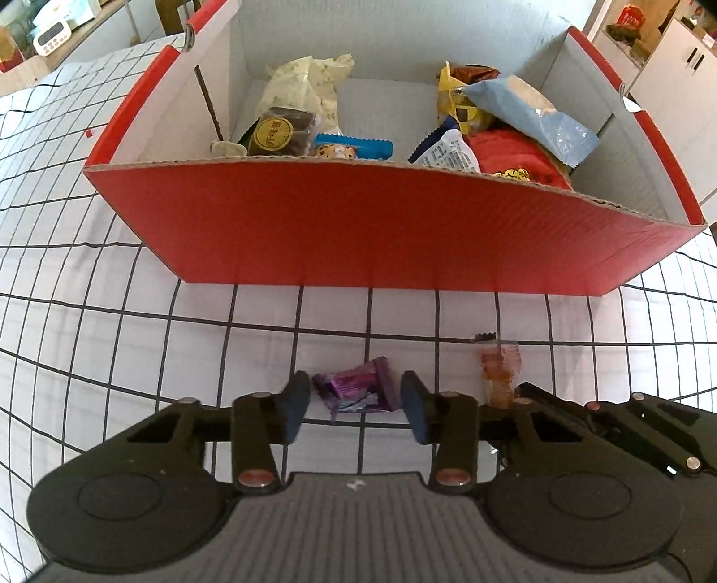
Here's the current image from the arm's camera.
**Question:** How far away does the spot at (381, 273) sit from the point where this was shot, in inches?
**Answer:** 6.5 in from the camera.

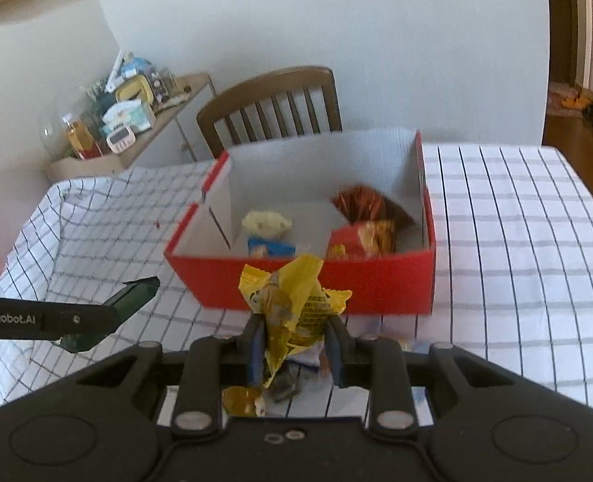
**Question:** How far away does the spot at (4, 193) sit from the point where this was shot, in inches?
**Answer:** 28.0 in from the camera.

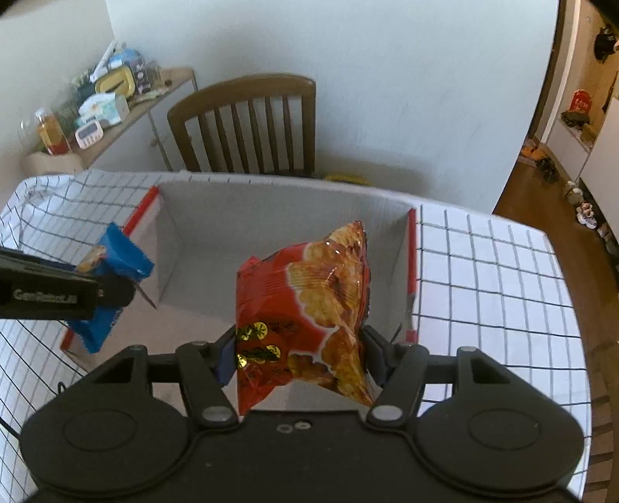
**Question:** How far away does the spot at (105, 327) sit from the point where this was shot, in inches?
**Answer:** 6.1 in from the camera.

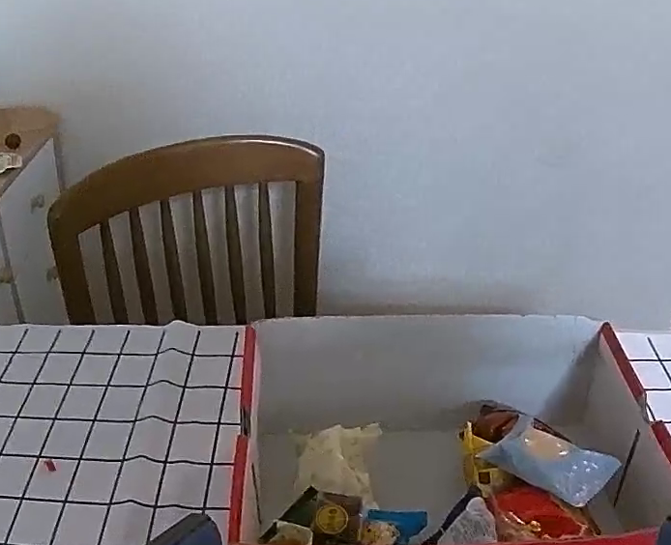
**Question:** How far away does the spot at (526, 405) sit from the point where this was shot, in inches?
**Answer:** 22.9 in from the camera.

